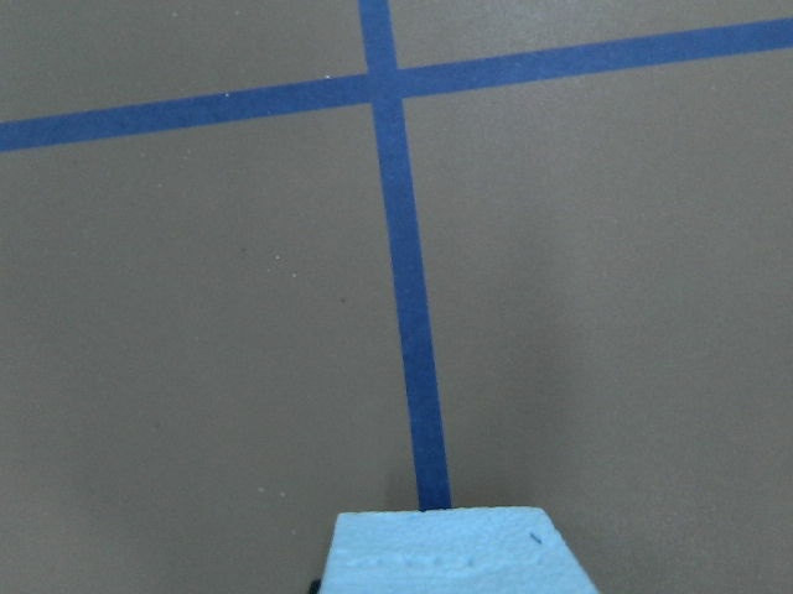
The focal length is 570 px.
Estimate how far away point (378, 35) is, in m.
0.19
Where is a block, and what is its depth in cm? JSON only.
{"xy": [466, 550], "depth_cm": 13.8}
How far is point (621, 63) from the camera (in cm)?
18.5
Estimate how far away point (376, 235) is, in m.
0.18
